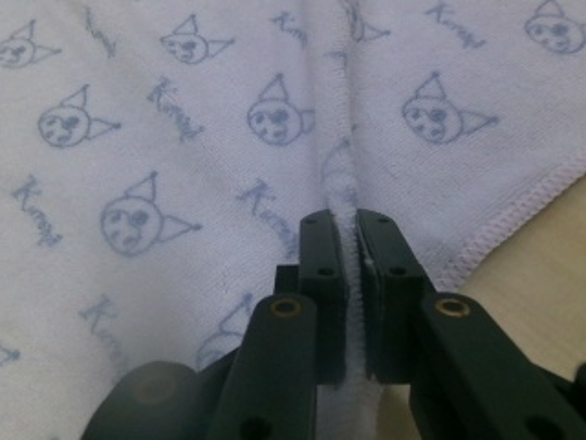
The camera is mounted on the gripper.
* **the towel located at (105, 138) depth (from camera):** 15.8 centimetres
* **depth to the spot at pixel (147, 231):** 12.5 centimetres
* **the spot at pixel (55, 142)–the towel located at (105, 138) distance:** 2.3 centimetres
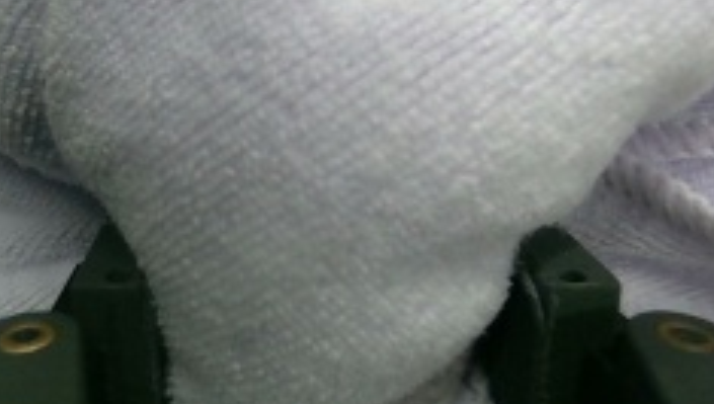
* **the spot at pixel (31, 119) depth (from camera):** 7.7 centimetres
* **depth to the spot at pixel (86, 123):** 7.0 centimetres
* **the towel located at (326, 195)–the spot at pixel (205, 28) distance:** 2.1 centimetres
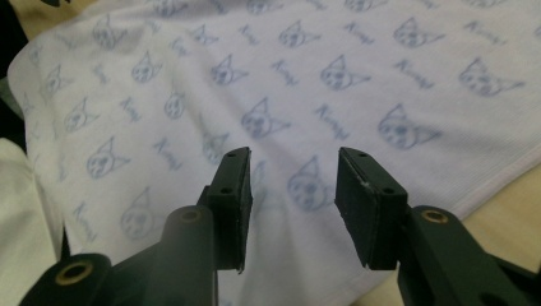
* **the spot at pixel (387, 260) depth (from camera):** 7.6 centimetres
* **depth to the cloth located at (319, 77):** 18.4 centimetres
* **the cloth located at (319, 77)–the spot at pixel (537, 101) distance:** 11.9 centimetres
